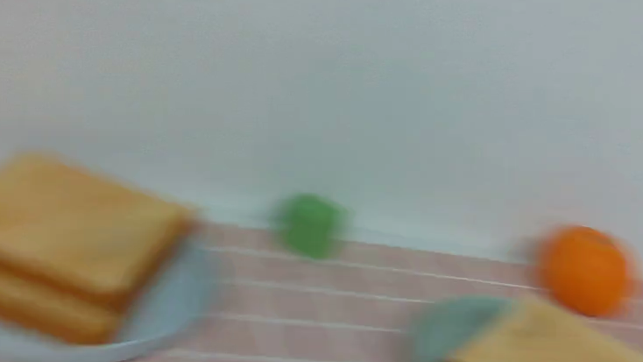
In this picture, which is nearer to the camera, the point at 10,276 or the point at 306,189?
the point at 10,276

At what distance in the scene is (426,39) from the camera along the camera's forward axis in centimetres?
56.7

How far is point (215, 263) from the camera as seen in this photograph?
0.53 meters

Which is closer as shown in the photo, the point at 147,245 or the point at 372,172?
the point at 147,245

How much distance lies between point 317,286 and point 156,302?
138mm

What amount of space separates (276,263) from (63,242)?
185 mm

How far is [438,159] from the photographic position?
0.61 meters

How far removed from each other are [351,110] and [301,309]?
0.15 meters

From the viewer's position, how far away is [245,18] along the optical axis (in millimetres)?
539

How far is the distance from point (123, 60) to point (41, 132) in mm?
75

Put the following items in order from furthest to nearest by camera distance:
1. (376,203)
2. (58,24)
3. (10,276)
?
(376,203), (58,24), (10,276)

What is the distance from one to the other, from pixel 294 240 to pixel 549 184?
21.9 centimetres

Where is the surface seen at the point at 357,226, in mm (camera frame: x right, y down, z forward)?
(29, 36, 629)

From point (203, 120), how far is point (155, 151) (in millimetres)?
41

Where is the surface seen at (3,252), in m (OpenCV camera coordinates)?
(-0.157, 0.036, 0.406)

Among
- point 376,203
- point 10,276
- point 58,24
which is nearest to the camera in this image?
point 10,276

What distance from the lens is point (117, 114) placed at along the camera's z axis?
555 millimetres

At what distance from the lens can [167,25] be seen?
53.2cm

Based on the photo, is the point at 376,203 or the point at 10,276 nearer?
the point at 10,276

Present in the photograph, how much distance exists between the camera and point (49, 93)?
541mm

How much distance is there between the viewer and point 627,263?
1.987 ft

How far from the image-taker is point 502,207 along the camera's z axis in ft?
2.11

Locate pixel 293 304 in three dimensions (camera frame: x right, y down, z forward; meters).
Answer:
(-0.019, 0.083, 0.530)
